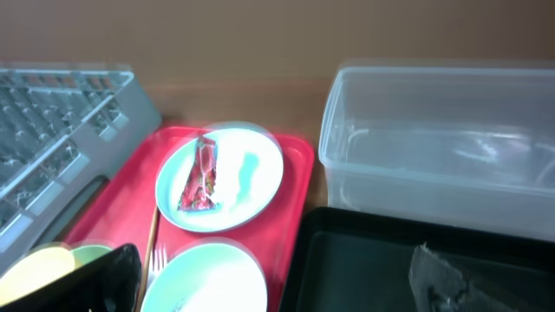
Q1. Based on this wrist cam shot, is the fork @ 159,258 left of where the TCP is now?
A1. Yes.

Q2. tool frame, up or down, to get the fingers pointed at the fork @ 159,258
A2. Down.

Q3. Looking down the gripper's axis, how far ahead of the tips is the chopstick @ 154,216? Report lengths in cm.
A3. Approx. 24.2 cm.

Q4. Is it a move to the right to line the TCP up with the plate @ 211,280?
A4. No.

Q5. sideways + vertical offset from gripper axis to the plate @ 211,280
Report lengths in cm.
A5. 6.9 cm left; 17.6 cm down.

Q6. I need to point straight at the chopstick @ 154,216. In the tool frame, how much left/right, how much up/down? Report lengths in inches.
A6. 6.5 in left; 6.5 in down.

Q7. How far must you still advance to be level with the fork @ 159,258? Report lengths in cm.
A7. Approx. 18.6 cm.

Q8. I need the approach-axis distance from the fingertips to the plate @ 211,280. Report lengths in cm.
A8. Approx. 14.6 cm.

